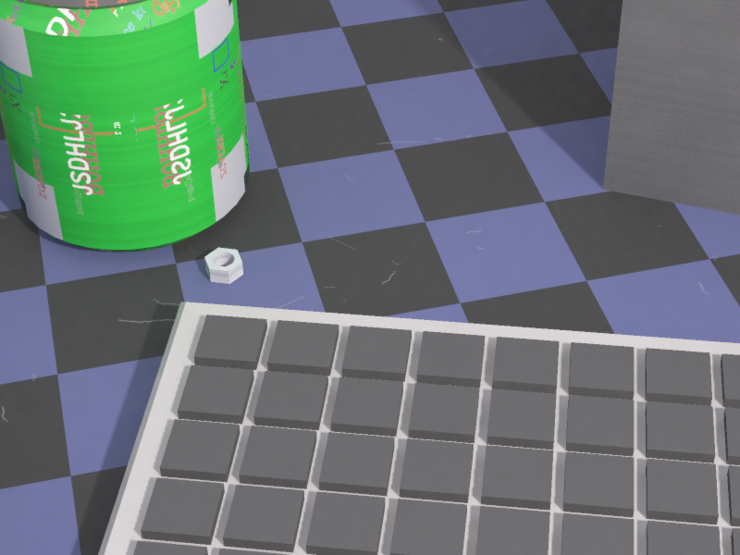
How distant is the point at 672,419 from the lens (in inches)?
14.82

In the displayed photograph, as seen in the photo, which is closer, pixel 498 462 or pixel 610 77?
pixel 498 462

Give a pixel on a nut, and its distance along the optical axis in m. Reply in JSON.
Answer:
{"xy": [221, 260], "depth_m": 0.447}

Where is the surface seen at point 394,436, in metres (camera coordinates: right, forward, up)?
(0.006, 0.377, -0.039)

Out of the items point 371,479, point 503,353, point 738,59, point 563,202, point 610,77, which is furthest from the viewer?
point 610,77

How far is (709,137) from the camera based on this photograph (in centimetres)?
44.8

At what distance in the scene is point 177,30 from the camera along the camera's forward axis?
0.41 m

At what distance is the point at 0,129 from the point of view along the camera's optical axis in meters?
0.50

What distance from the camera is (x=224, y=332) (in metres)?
0.40

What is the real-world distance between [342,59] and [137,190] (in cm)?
12.2

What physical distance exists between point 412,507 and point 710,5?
6.48 inches

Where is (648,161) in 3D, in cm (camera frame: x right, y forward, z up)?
(8.3, 46.1, 3.4)

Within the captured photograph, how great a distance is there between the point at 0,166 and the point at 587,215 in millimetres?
183

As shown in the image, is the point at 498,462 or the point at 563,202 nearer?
the point at 498,462

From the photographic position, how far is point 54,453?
39.4 centimetres

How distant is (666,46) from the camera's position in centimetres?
43.4

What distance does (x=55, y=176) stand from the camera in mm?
432

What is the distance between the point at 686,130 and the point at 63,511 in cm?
20.6
